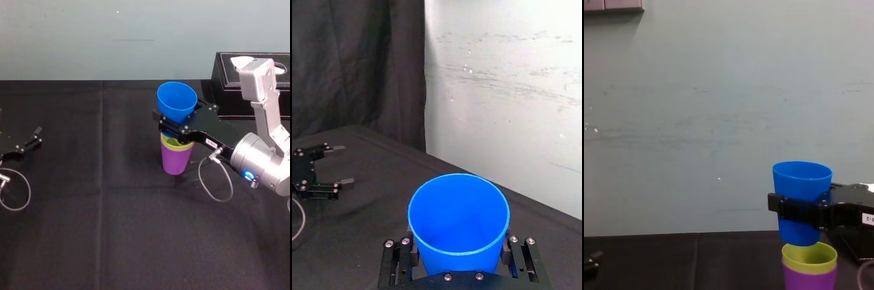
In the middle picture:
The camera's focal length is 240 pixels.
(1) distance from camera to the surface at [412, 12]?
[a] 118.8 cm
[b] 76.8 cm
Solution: [b] 76.8 cm
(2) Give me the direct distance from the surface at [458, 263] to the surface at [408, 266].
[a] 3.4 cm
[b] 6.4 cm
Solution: [a] 3.4 cm
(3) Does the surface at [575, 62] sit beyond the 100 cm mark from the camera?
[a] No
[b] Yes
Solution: [a] No
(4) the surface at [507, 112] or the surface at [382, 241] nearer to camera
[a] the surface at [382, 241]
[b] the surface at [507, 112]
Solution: [a] the surface at [382, 241]
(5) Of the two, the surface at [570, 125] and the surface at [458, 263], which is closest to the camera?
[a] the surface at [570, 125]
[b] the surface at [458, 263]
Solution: [b] the surface at [458, 263]
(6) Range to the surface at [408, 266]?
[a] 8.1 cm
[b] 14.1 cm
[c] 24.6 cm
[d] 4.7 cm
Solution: [b] 14.1 cm
